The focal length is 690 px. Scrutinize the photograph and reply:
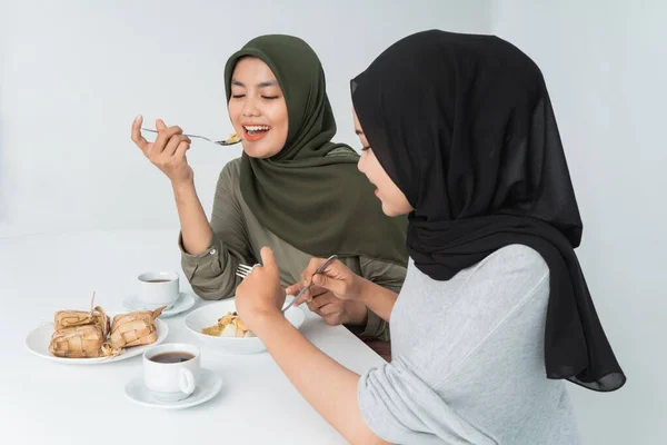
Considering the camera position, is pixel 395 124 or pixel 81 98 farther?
pixel 81 98

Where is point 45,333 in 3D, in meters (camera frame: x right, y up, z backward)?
(-0.48, -0.18, -1.15)

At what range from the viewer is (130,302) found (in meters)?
1.36

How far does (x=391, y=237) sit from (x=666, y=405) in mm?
1439

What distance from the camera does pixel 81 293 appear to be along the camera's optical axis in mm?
1431

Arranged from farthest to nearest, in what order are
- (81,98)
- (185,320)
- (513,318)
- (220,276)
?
(81,98)
(220,276)
(185,320)
(513,318)

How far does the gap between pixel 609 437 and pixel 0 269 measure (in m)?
2.19

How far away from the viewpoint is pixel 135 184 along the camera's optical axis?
3545 mm

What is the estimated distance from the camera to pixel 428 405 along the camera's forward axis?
82 cm

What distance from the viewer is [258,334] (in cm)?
102

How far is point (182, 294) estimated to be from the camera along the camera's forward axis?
1444 millimetres

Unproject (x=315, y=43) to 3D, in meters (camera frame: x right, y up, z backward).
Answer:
(-0.10, 0.97, -3.76)

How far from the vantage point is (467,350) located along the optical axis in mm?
818

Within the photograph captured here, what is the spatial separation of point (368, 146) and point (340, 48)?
2.92 metres

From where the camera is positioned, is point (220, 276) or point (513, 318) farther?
point (220, 276)

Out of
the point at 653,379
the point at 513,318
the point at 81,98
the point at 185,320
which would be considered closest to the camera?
the point at 513,318

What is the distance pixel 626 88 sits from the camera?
9.50 ft

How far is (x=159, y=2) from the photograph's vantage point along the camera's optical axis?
11.3 feet

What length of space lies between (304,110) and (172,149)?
38cm

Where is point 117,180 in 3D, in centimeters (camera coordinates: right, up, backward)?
(-110, 21, -352)

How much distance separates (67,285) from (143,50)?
2.24 m

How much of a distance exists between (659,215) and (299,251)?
1.61 metres
